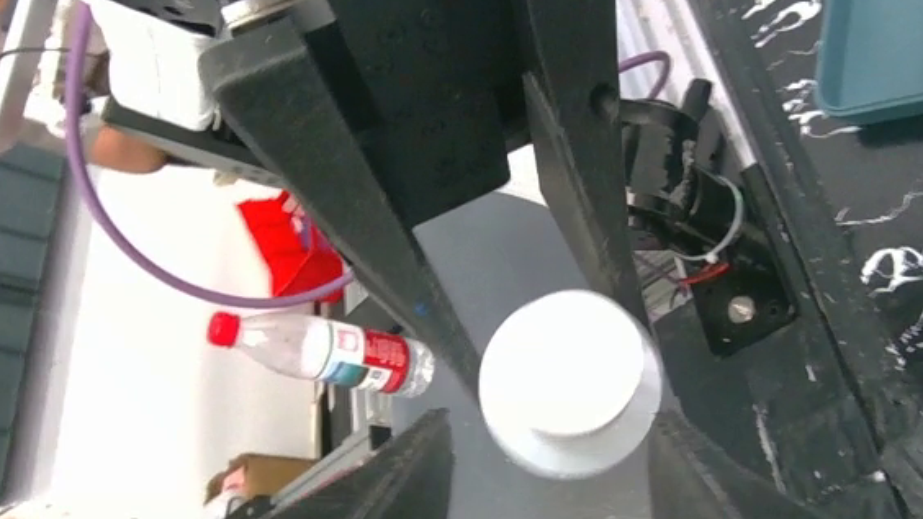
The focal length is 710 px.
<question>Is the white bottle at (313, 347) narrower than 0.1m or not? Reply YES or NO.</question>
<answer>YES</answer>
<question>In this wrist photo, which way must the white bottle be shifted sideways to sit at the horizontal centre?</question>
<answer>right</answer>
